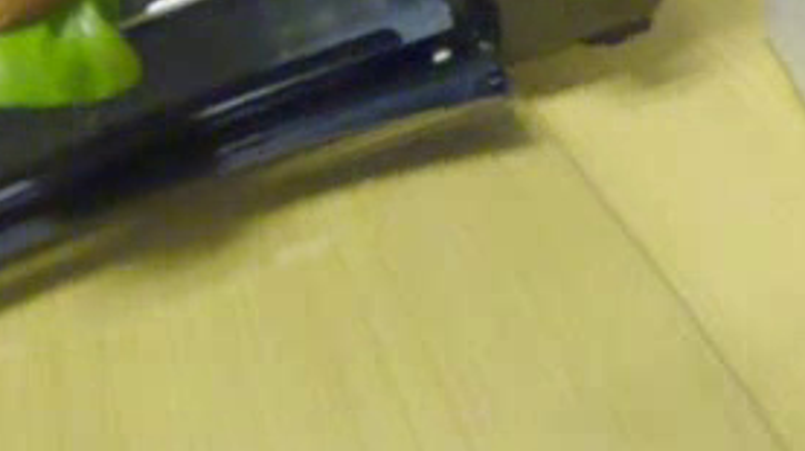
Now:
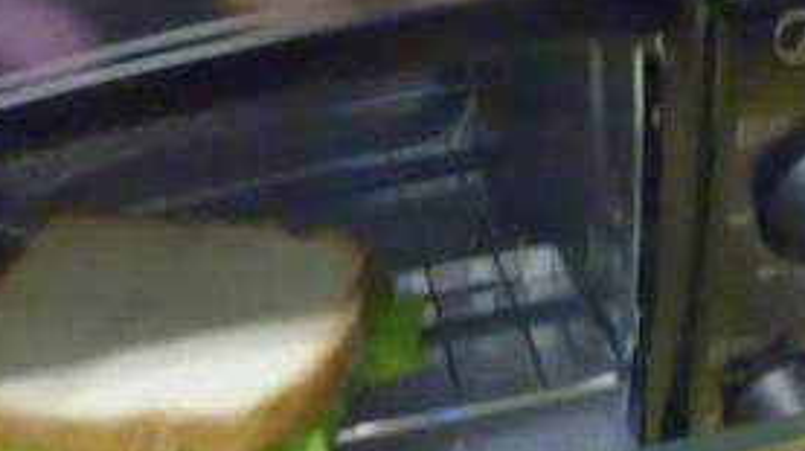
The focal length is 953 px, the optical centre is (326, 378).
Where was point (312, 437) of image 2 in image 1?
[83, 4]
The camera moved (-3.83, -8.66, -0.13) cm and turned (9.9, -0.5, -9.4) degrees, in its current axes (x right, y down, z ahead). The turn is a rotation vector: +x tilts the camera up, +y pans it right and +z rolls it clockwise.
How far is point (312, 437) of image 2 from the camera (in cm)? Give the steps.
In image 1: (83, 4)
Lens distortion: too large to triangulate
Estimated depth ≈ 21.8 cm
